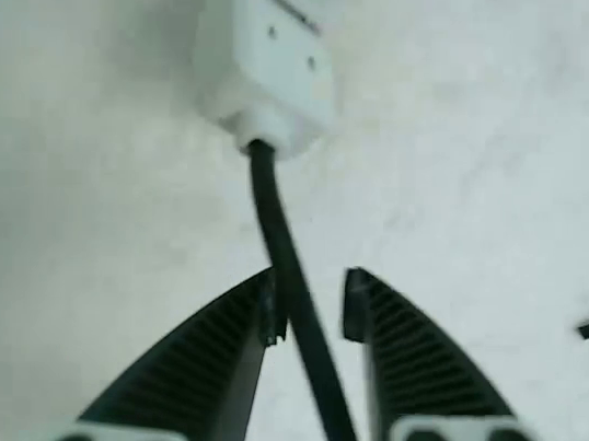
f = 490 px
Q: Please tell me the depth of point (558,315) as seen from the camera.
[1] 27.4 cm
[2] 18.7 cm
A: 2
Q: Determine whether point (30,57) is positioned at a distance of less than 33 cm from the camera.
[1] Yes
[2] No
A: 1
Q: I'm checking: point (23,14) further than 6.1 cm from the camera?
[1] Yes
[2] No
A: 1
